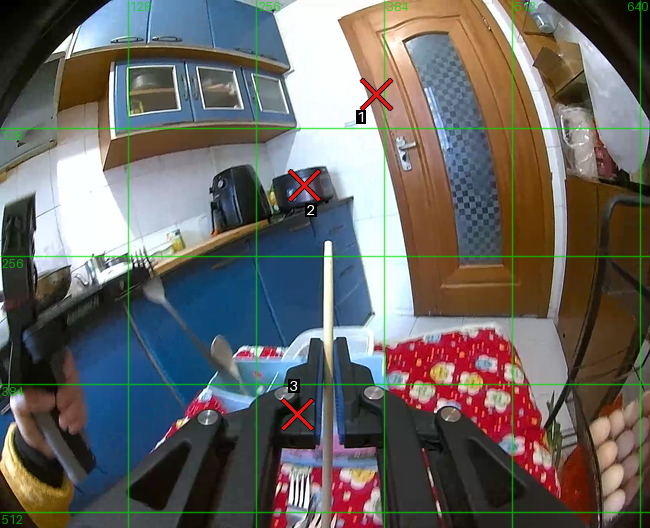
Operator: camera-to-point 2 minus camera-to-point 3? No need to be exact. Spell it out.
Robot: one hundred eleven centimetres
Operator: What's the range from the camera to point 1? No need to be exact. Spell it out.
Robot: one hundred one centimetres
